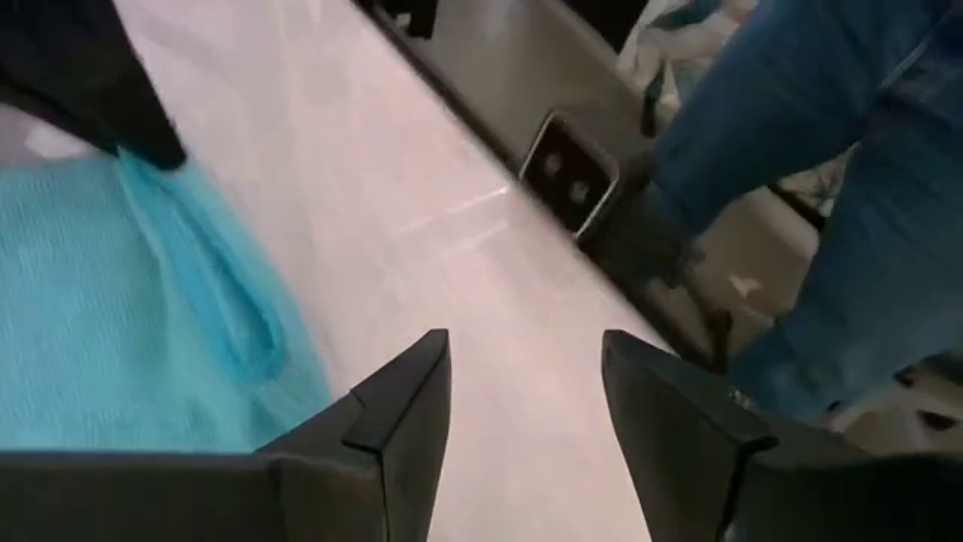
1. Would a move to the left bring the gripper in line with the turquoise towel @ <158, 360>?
Yes
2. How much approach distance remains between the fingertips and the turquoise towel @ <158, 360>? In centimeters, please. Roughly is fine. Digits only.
4
